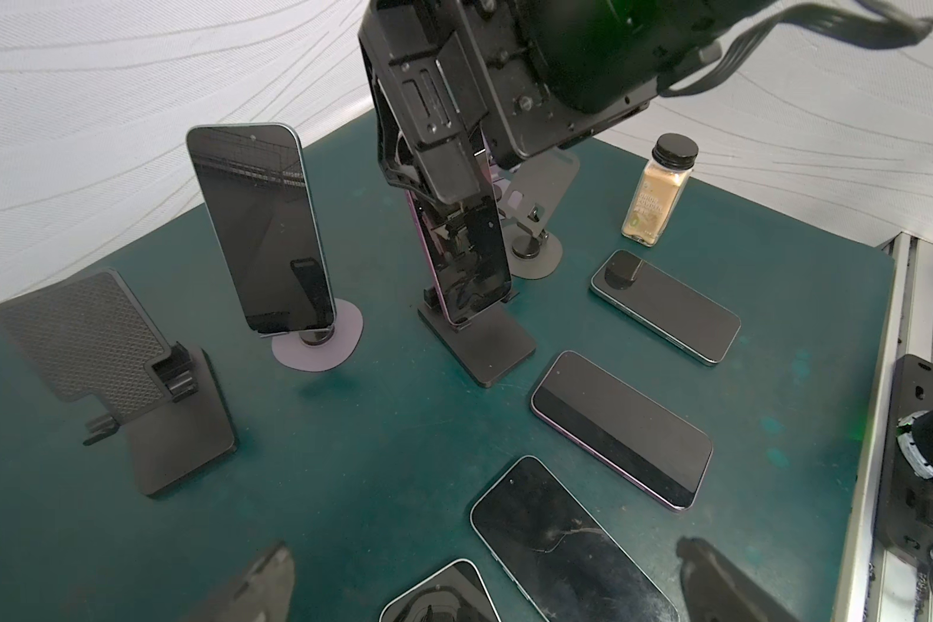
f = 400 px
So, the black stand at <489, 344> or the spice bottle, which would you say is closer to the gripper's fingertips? the black stand
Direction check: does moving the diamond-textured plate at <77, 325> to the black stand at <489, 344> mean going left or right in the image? right
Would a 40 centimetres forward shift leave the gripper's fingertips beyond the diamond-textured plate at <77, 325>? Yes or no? yes
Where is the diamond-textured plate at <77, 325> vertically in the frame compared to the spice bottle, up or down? down
